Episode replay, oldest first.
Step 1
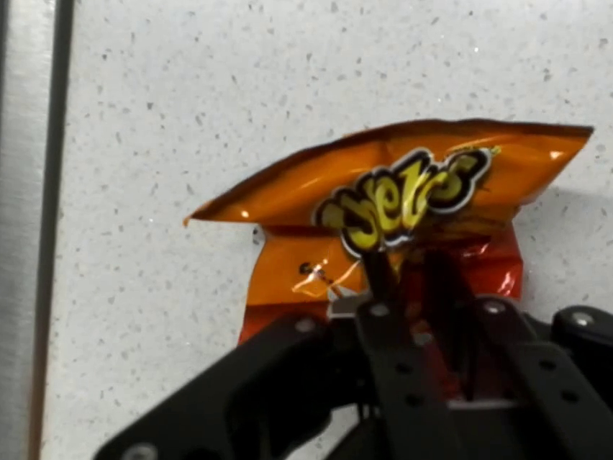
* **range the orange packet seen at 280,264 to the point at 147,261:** 8.7 centimetres
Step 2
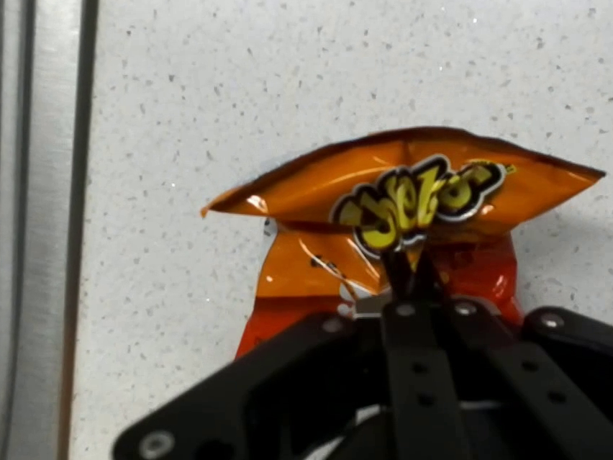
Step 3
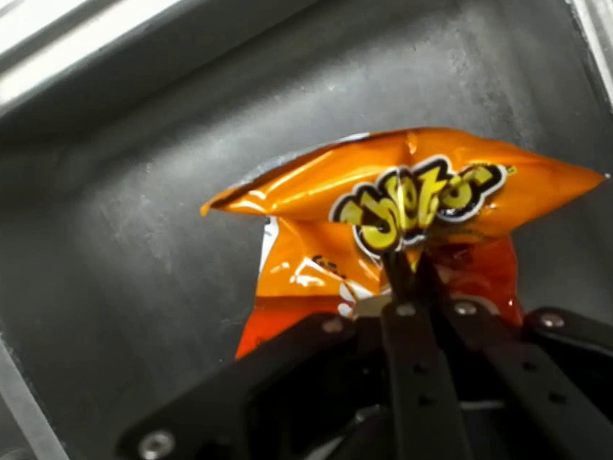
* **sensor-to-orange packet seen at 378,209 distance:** 14.4 centimetres
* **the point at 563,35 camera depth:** 24.2 centimetres
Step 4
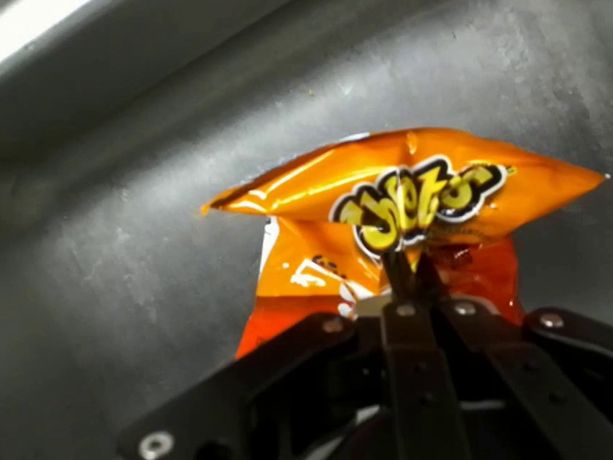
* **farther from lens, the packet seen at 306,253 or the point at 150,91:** The point at 150,91
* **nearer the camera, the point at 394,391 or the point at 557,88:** The point at 394,391
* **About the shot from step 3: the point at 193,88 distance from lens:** 38.4 centimetres
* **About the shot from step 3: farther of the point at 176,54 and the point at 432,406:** The point at 176,54
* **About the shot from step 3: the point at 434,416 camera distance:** 8.3 centimetres
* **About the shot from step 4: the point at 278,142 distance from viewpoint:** 30.8 centimetres
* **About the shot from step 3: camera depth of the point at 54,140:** 37.2 centimetres
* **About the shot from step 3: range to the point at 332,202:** 14.5 centimetres
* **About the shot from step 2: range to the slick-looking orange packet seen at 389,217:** 14.6 centimetres
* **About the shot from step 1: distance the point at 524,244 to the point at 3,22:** 22.8 centimetres
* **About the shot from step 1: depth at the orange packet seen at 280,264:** 16.3 centimetres
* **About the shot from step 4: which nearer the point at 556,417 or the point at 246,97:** The point at 556,417
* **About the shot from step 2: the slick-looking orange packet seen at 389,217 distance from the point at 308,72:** 9.9 centimetres
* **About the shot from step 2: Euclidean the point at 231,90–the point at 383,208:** 11.2 centimetres
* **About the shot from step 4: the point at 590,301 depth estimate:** 28.8 centimetres
